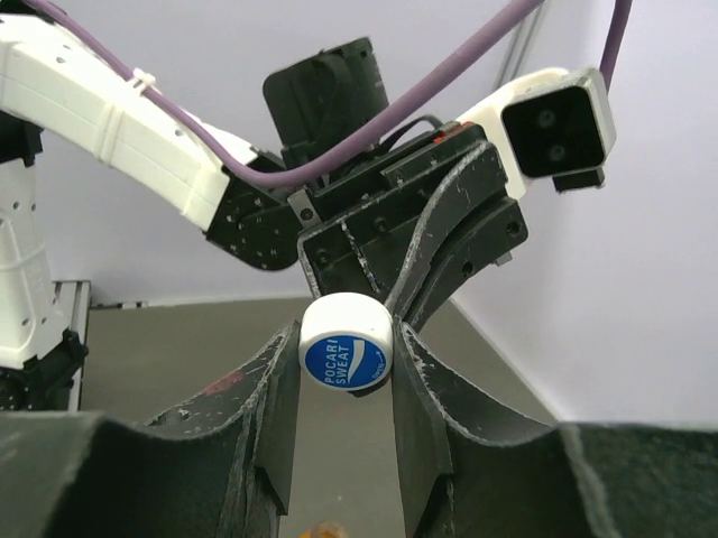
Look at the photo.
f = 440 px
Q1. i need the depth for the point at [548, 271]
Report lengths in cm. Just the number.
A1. 80.1

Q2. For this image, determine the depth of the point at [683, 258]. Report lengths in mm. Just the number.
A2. 604

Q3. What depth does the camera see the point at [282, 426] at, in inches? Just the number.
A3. 3.9

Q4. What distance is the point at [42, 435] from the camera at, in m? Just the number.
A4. 0.033

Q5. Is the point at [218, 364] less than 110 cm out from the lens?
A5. Yes

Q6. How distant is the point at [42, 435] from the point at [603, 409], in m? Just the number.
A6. 0.823

